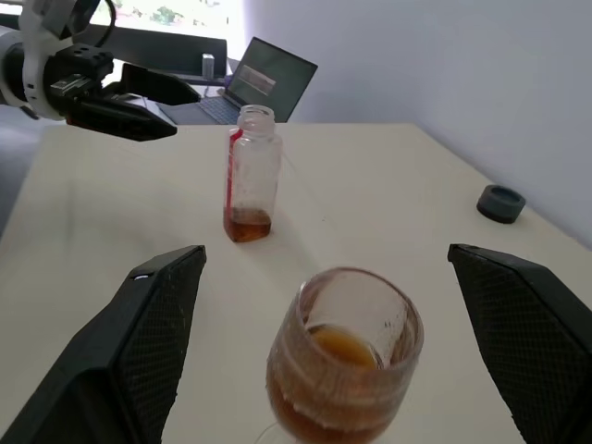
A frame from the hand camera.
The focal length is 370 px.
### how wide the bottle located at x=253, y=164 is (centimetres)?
5.6

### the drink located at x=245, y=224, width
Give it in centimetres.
5.5

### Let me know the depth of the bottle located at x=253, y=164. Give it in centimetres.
38.3

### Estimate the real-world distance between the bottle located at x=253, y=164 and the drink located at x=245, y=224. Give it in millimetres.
79

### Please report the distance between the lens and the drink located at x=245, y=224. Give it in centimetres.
42.7

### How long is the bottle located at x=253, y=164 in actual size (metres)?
0.159

